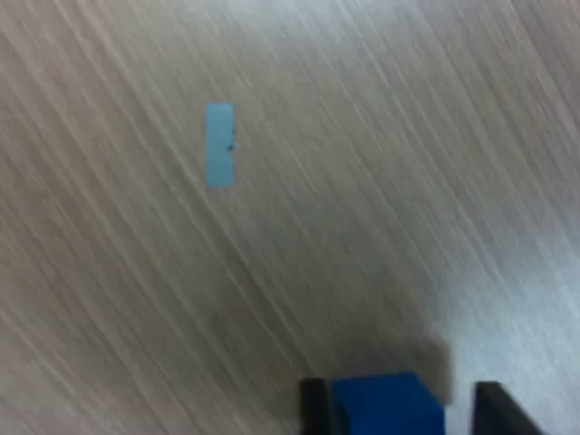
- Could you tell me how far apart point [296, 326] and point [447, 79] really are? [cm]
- Roughly 8.5 centimeters.
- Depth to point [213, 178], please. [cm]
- I'd estimate 15.8 centimeters.
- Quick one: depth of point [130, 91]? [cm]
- Depth: 15.3 centimeters.
